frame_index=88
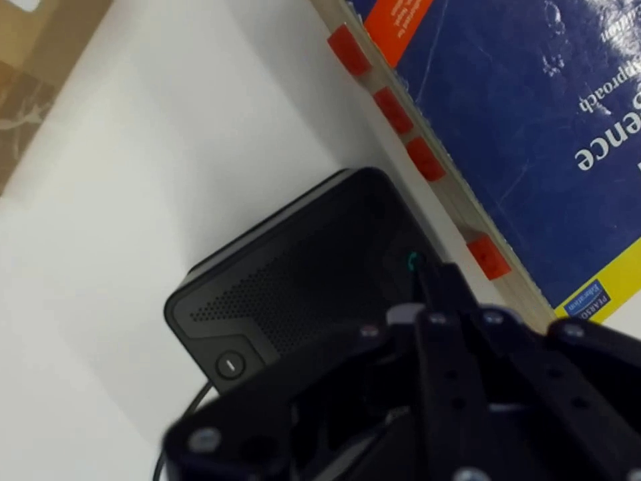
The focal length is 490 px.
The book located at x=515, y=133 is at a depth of 255 mm.
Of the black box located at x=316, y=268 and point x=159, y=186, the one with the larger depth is point x=159, y=186.
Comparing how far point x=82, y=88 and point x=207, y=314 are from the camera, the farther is point x=82, y=88.
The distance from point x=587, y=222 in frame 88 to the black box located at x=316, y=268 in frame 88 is 155 mm.
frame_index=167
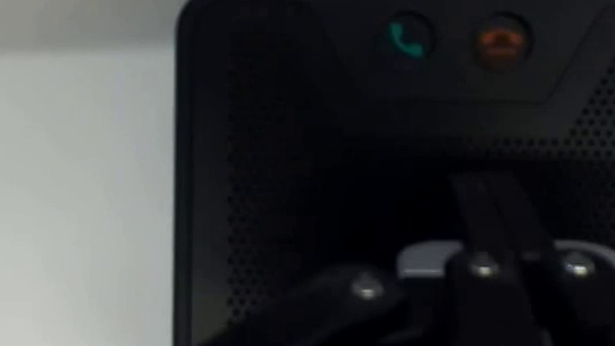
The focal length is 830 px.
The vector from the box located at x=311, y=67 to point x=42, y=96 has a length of 109 mm.
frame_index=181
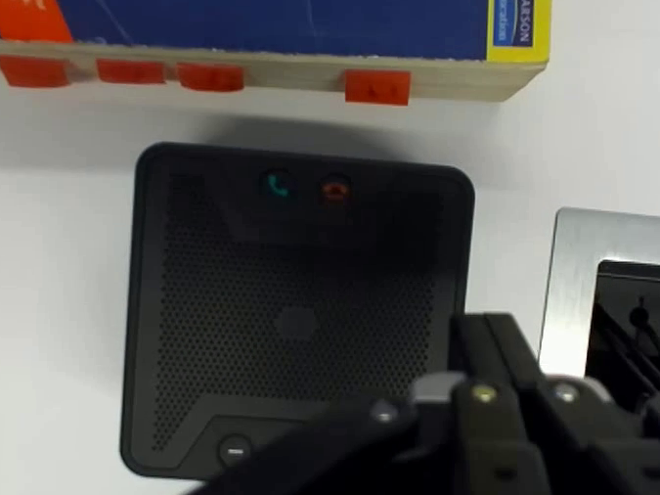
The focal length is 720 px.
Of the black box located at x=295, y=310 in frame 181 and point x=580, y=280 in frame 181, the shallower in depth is the black box located at x=295, y=310 in frame 181.
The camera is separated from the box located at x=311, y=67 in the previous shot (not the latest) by 178 mm.
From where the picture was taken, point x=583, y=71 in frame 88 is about 255 mm away.
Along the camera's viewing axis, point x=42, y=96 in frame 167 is 252 mm out.
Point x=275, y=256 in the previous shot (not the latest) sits 181 mm from the camera.
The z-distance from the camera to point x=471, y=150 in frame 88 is 253 mm.
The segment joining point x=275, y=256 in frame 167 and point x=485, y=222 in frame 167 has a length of 54 mm.
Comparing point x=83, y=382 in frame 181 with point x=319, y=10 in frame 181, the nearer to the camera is point x=319, y=10 in frame 181.
